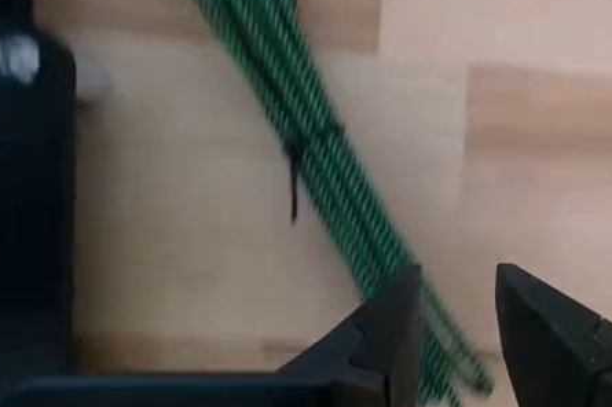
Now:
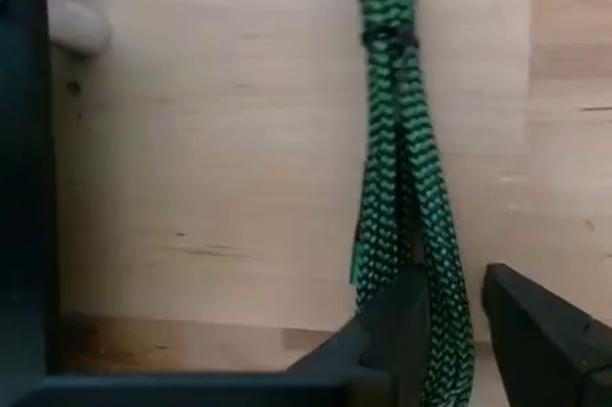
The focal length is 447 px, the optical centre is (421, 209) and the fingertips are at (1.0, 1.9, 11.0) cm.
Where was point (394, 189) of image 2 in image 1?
[355, 223]
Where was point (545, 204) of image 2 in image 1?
[471, 237]
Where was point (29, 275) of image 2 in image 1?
[46, 297]
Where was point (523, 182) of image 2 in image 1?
[457, 222]
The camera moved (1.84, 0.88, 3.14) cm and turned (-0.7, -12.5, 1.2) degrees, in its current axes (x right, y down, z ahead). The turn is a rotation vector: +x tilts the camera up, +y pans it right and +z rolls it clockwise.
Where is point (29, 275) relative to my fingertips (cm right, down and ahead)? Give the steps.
Match in image 1: (46, 297)
Lens distortion: small
Without the rotation = (46, 297) rotated by (0.7, 12.5, -1.2) degrees = (190, 286)
Disparity in x = 190 - 29 = 161 px
Pixels from centre = 190 - 421 = -231 px
Depth = (focal length × move right - pixels from centre × move ahead) / disparity = (447 × 1.84 - (-231) × 3.14) / 161 = (822.48 - (-725.34)) / 161 = 1547.82 / 161 = 9.6 cm
Right of the camera ≈ -8.6 cm
Down from the camera ≈ 1.4 cm
Offset = (right, down, depth) - fingertips = (-8.6, 1.4, 9.6) - (1.0, 1.9, 11.0) = (-9.6, -0.5, -1.4) cm
If I closed now, would that point be between the fingertips? no
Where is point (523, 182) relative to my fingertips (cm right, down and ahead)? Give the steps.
Match in image 1: (457, 222)
Lens distortion: small
Without the rotation = (457, 222) rotated by (0.7, 12.5, -1.2) degrees = (559, 215)
Disparity in x = 559 - 523 = 36 px
Pixels from centre = 559 - 421 = 138 px
Depth = (focal length × move right - pixels from centre × move ahead) / disparity = (447 × 1.84 - 138 × 3.14) / 36 = (822.48 - 433.32) / 36 = 389.16 / 36 = 10.8 cm
Right of the camera = (x - centre x) × depth / focal length = (523 - 421) × 10.8 / 447 = 2.5 cm
Down from the camera = (y - centre y) × depth / focal length = (182 - 209) × 10.8 / 447 = -0.7 cm
Offset = (right, down, depth) - fingertips = (2.5, -0.7, 10.8) - (1.0, 1.9, 11.0) = (1.5, -2.6, -0.2) cm
If I closed now, would that point be between the fingertips? no
